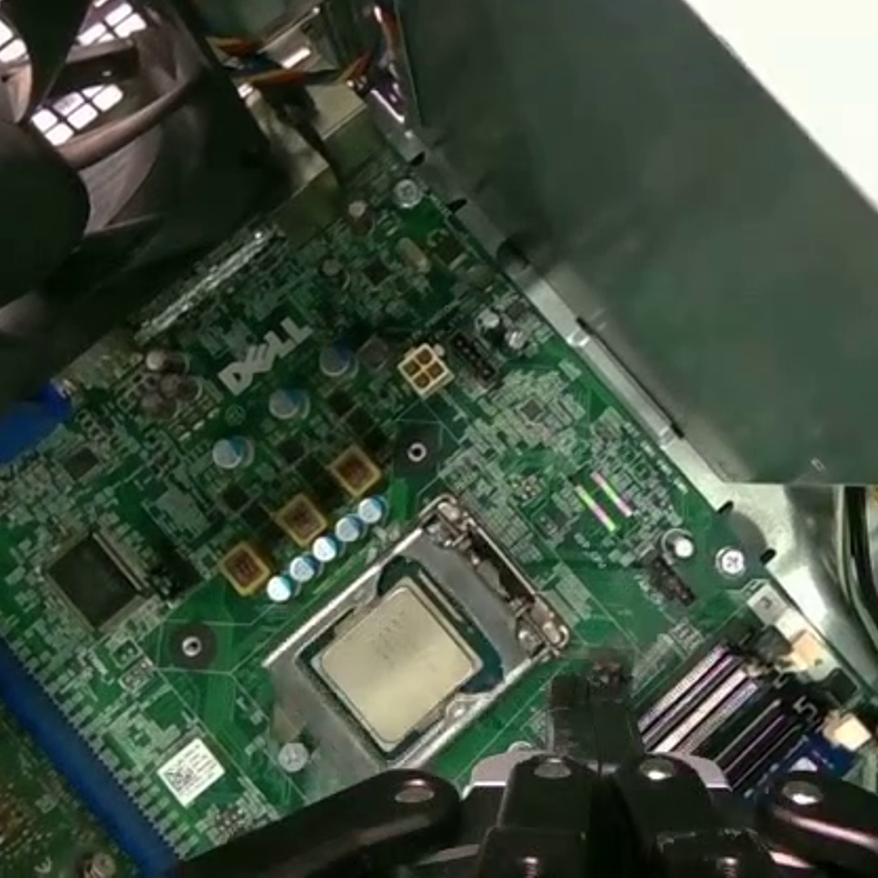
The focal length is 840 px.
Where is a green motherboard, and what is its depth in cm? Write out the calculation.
Position in the image: (350, 377)
Endpoints: (130, 801), (593, 374)
Size in pixels = √((593 − 130)² + (801 − 374)²) = 630 px
Real size ≈ 16.0 cm
Distance from the camera = focal length × real size ÷ size in pixels = 840 × 16.0 ÷ 630 = 21.3 cm
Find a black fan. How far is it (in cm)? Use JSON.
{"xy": [13, 245], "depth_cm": 12.9}
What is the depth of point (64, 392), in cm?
21.6
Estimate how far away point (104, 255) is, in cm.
16.5
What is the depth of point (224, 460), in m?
0.21
